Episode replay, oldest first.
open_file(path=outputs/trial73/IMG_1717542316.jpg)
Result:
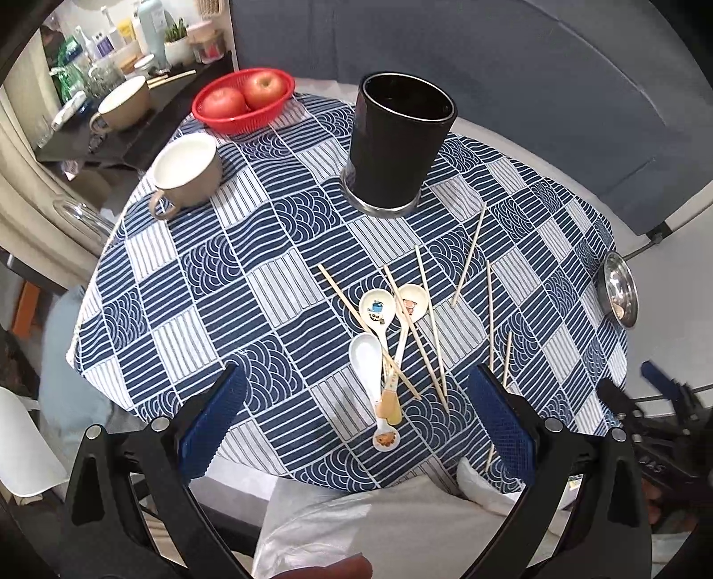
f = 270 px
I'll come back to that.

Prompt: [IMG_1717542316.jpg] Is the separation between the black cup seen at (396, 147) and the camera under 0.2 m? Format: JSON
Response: {"result": false}

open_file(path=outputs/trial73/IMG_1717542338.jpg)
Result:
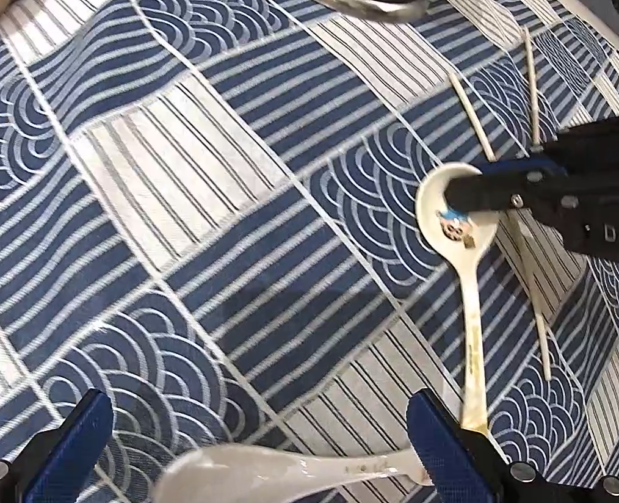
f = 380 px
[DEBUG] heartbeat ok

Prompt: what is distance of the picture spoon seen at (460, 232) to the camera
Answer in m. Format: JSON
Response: {"result_m": 0.177}

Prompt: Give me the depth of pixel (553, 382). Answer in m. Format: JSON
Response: {"result_m": 0.186}

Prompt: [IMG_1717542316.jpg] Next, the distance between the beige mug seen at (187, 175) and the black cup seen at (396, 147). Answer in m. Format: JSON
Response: {"result_m": 0.254}

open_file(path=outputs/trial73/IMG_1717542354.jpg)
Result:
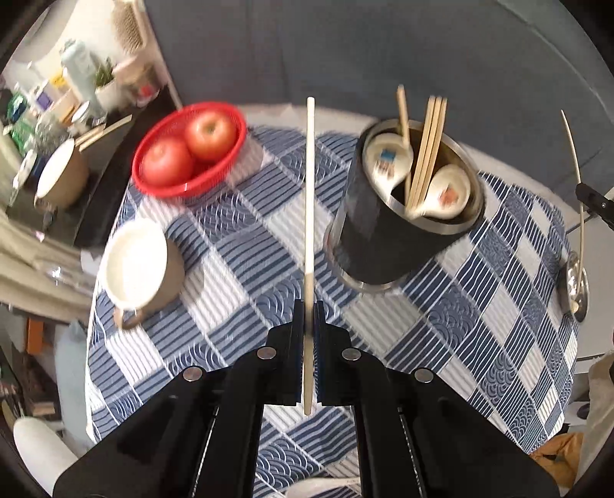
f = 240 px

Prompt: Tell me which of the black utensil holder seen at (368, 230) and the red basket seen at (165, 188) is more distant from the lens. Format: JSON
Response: {"result": "red basket"}

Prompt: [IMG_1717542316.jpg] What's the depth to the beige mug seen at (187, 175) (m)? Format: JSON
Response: {"result_m": 0.276}

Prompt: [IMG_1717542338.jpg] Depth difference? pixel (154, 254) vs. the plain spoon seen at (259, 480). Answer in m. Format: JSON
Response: {"result_m": 0.020}

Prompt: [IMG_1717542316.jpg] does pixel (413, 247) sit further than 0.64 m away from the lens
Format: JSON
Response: {"result": false}

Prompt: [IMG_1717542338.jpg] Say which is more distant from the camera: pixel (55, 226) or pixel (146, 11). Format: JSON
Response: {"result": "pixel (146, 11)"}

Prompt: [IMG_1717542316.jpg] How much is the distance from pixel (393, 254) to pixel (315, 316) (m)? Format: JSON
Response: {"result_m": 0.126}

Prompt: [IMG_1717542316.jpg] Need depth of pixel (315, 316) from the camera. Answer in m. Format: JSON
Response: {"result_m": 0.309}

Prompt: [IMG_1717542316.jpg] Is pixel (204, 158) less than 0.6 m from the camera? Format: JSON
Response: {"result": true}

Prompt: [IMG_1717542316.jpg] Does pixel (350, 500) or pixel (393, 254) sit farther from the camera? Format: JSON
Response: {"result": "pixel (393, 254)"}

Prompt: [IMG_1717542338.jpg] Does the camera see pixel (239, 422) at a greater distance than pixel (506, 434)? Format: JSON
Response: {"result": false}

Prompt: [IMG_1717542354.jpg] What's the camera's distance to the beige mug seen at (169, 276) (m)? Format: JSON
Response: {"result_m": 0.218}

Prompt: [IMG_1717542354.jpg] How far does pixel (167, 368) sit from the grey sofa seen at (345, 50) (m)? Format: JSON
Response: {"result_m": 0.499}

